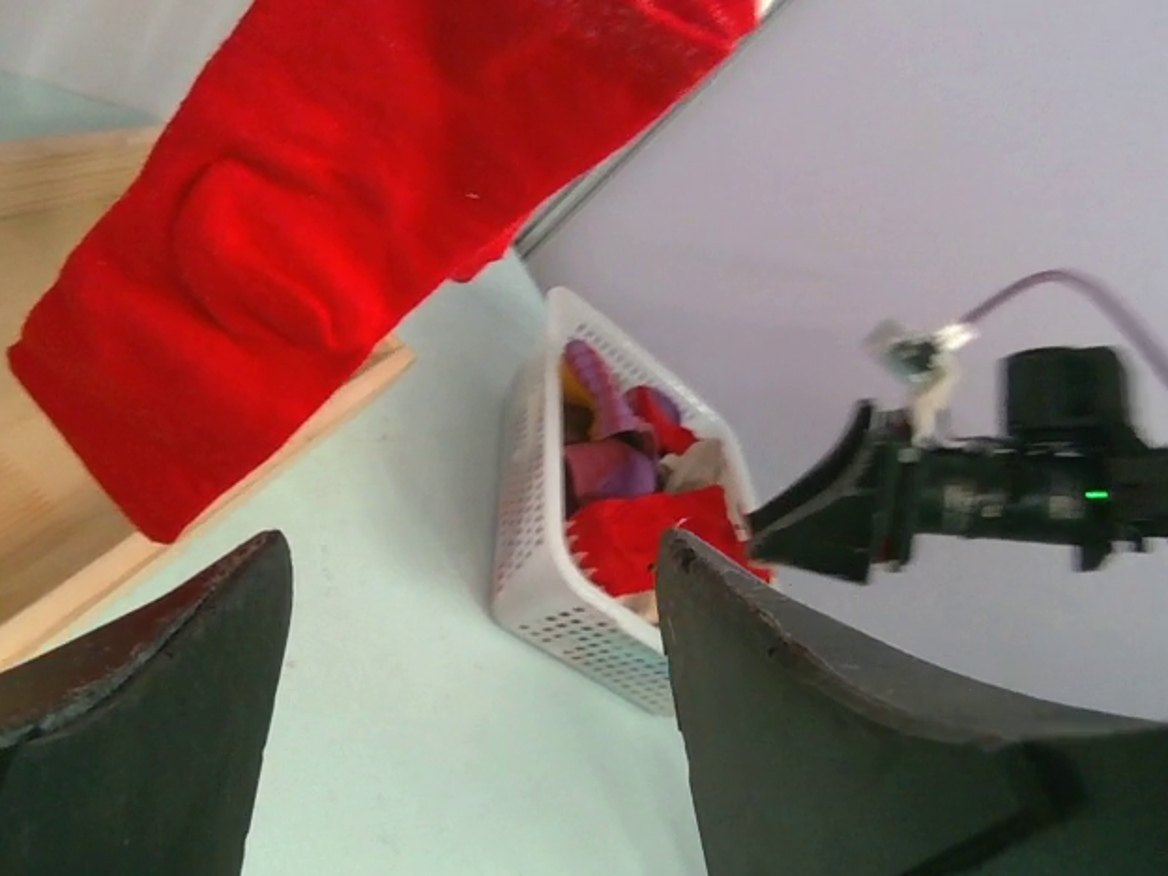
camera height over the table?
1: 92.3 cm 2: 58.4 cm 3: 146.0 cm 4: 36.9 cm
4
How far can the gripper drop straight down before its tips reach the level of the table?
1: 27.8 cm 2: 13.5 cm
1
